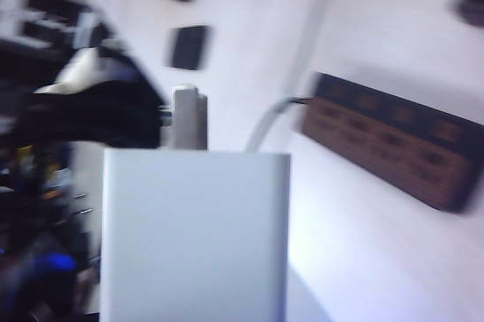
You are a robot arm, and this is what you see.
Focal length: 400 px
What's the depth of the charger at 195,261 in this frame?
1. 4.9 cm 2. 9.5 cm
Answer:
2
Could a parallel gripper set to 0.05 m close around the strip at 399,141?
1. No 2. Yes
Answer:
1
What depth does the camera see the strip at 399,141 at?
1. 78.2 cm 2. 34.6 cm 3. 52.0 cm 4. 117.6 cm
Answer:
2
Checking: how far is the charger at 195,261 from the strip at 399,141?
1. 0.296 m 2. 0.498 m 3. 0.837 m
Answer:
1
